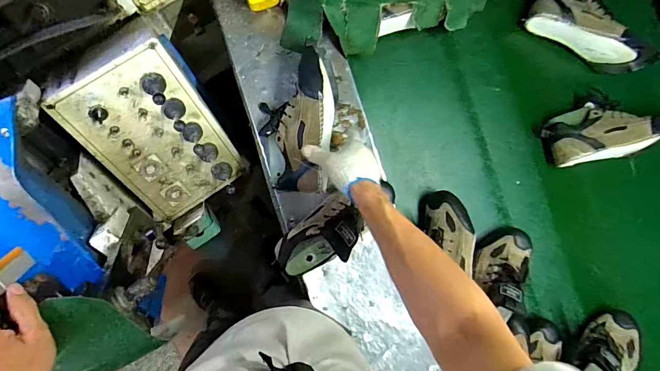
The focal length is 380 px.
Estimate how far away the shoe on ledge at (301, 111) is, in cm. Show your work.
Endpoints: (308, 47), (304, 192)
Physical span ≈ 28.0 cm
Span in pixels = sqrt((308 - 304)^2 + (192 - 47)^2) = 145 px
Distance from the camera = focal length * physical span / span in pixels = 380 * 28.0 / 145 = 73.4 cm
